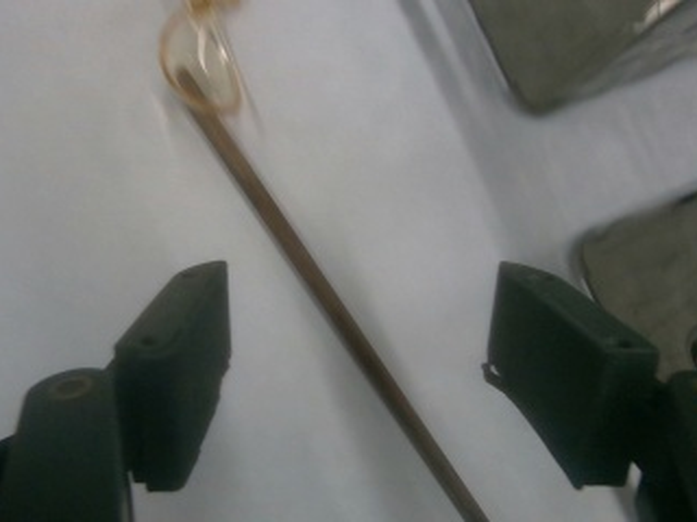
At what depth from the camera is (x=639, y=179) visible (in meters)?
0.178

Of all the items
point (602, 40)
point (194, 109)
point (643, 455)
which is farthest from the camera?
point (194, 109)

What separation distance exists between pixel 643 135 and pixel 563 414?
145 millimetres

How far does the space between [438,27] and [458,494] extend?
161 mm

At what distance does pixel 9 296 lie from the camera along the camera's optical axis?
13.9 centimetres

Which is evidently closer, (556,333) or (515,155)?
(556,333)

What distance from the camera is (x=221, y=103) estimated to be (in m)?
0.158

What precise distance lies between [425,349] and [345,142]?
7.5 cm

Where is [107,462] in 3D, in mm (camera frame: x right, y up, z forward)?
(-26, -22, 50)

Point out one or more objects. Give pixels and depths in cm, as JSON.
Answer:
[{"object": "brown chopstick", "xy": [314, 279], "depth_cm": 15.4}]

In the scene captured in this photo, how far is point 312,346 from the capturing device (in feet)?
0.497

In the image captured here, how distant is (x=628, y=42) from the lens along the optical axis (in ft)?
0.429

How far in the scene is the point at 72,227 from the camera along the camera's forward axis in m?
0.145

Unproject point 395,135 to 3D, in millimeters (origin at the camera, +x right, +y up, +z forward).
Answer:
(16, 44, 166)

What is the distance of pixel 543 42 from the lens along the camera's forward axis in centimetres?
15.0

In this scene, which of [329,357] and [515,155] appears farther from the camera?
[515,155]

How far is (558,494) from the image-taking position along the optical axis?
157 millimetres
